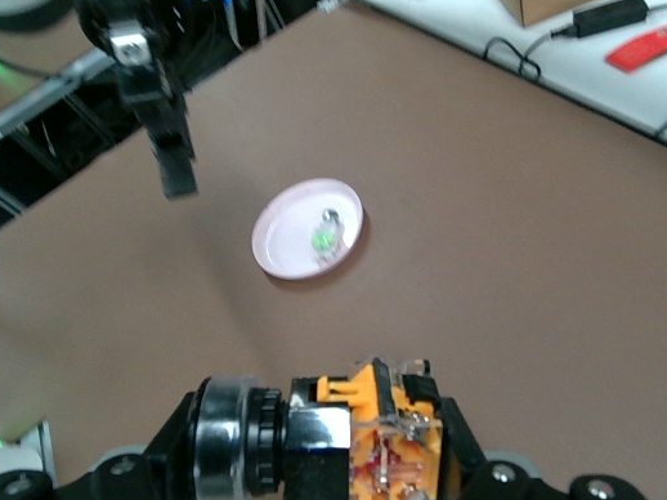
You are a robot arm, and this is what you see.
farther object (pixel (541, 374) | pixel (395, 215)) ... pixel (395, 215)
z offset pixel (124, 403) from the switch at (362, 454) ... 62.4 cm
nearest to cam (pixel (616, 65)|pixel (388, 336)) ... pixel (388, 336)
